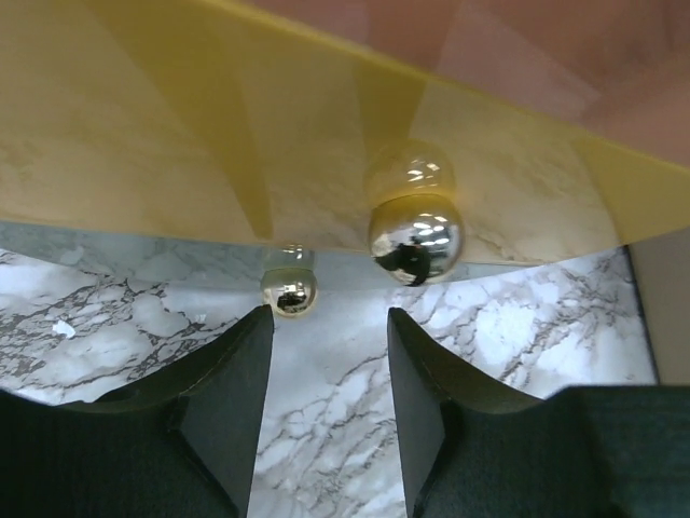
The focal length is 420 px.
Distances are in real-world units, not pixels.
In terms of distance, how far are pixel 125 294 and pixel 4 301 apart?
43 mm

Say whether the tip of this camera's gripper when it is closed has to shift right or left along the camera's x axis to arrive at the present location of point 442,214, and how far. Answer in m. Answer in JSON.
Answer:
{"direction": "right", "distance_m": 0.028}

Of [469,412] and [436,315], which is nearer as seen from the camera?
[469,412]

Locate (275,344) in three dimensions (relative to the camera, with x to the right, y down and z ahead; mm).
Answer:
(-38, 41, 218)

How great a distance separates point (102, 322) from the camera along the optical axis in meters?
0.183

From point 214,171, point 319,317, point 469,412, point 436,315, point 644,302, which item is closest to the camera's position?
point 469,412

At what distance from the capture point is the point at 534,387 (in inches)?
11.96

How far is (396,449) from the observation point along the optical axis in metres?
0.238

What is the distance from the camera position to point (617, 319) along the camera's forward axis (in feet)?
1.230

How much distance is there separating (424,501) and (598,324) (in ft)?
1.124

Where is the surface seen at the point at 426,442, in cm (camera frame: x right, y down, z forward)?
(1.4, 3.3, 7.8)

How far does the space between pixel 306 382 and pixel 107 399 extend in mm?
156

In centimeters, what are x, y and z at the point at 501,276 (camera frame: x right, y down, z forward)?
(11.4, 0.9, 31.4)

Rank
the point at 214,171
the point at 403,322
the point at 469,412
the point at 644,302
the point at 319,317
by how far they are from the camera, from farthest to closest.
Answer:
1. the point at 644,302
2. the point at 319,317
3. the point at 403,322
4. the point at 214,171
5. the point at 469,412

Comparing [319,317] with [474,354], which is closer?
[319,317]

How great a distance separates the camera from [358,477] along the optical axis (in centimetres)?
22.3

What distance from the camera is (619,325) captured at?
0.375 metres

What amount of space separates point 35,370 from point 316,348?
125 mm

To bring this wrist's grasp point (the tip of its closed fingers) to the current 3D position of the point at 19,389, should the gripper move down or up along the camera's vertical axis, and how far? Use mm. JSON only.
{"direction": "down", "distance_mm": 30}

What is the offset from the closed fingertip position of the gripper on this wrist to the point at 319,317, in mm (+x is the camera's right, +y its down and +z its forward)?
(-9, 11, 85)

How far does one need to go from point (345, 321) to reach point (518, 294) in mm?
151

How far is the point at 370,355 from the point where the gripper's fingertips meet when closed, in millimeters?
103

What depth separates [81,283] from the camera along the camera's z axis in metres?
0.183

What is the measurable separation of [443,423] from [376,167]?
0.051 metres

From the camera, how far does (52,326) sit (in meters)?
0.173

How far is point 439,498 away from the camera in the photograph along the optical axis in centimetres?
7.3
